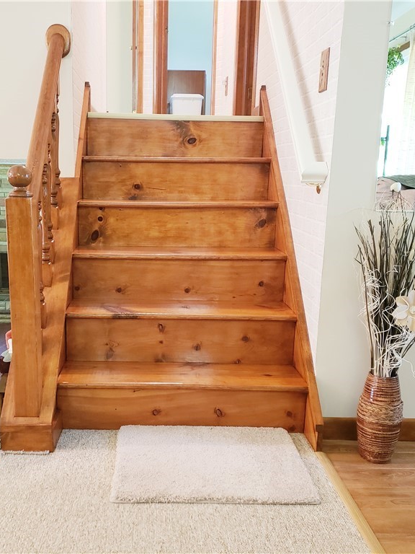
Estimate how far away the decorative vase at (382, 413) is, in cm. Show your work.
Edge pixels: (384, 377), (374, 463)
Real span ≈ 29.8 cm
Apparent span = √((384 − 374)² + (463 − 377)²) = 87 px
Focal length ≈ 550 px
Depth = focal length × real span / apparent span = 550 × 29.8 / 87 = 188.4 cm
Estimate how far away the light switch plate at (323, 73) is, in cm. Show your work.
Edge pixels: (325, 48), (322, 92)
Real span ≈ 15.4 cm
Apparent span = √((325 − 322)² + (92 − 48)²) = 44 px
Depth = focal length × real span / apparent span = 550 × 15.4 / 44 = 192.5 cm
